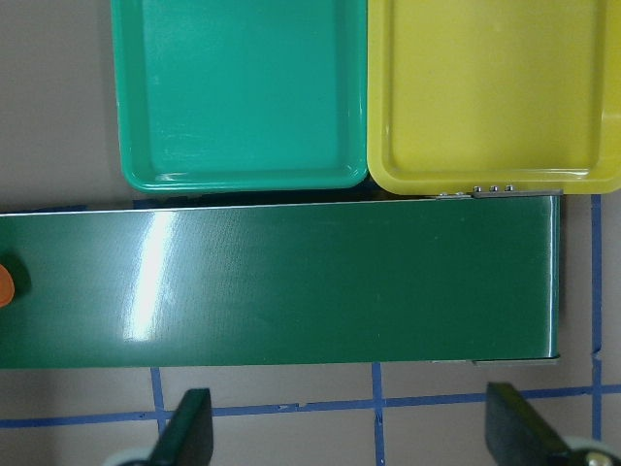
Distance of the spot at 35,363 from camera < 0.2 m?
no

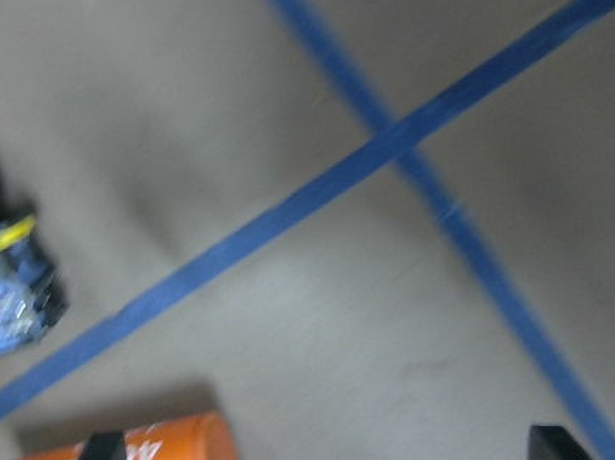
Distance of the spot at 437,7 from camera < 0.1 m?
no

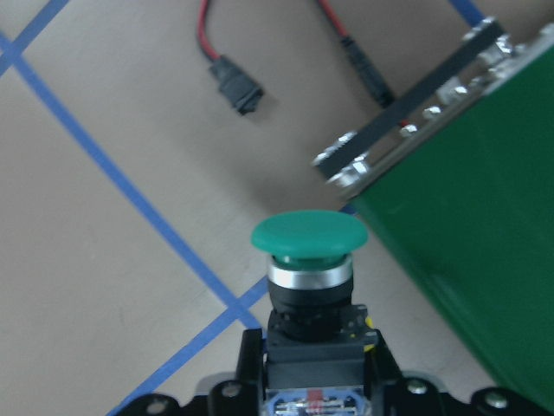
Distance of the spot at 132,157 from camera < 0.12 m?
no

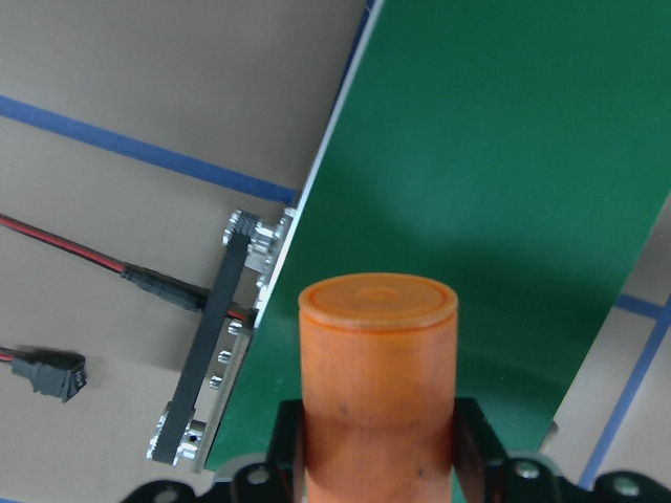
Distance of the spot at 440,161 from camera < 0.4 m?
yes

